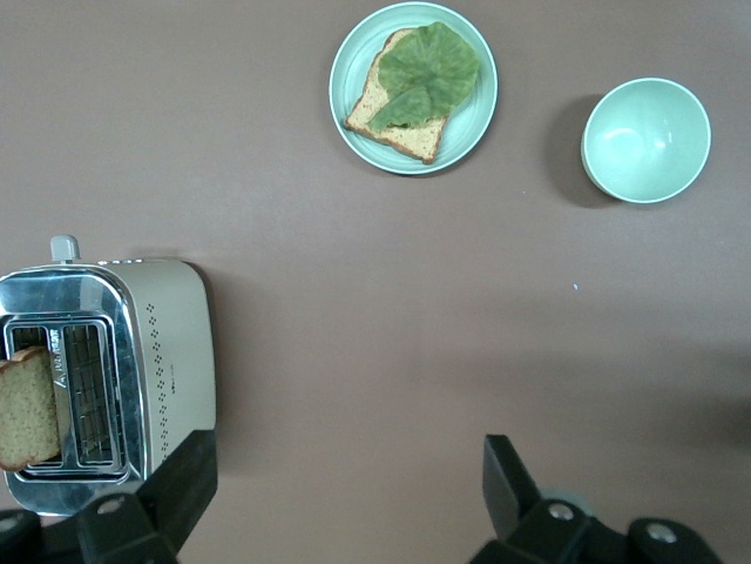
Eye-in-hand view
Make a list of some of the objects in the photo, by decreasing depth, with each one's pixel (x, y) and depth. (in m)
1. mint green plate: [467, 125]; 0.549 m
2. bread slice: [421, 142]; 0.543 m
3. mint green bowl: [648, 139]; 0.537 m
4. green lettuce leaf: [432, 69]; 0.532 m
5. silver toaster: [129, 344]; 0.431 m
6. bread slice: [28, 425]; 0.426 m

